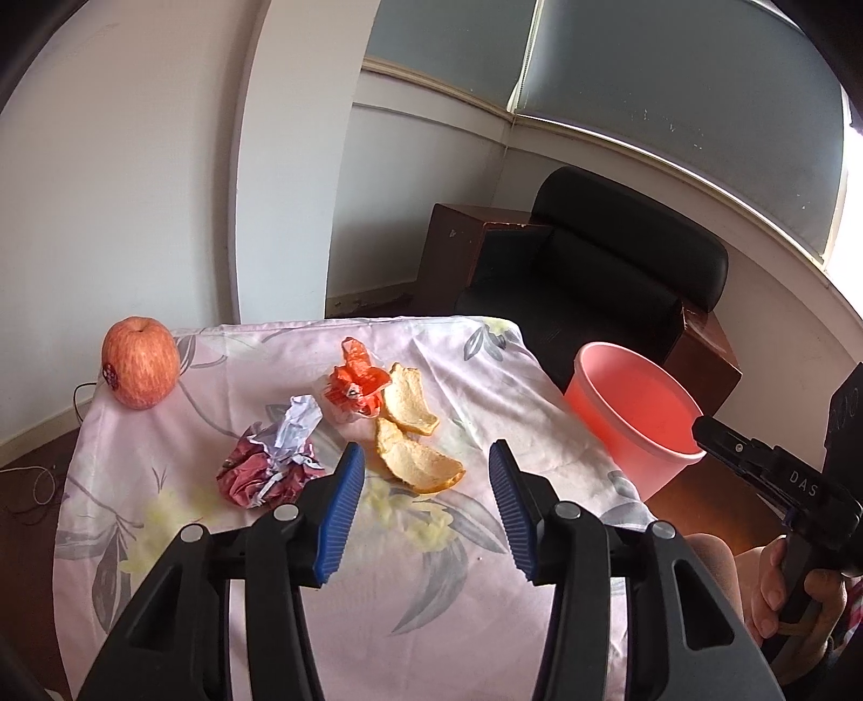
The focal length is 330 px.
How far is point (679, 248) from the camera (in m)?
0.863
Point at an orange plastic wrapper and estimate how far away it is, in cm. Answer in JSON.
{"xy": [355, 385], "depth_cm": 24.6}
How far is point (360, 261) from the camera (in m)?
1.259
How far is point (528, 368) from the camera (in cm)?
39.1
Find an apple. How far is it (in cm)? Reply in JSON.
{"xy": [142, 368], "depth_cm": 19.6}
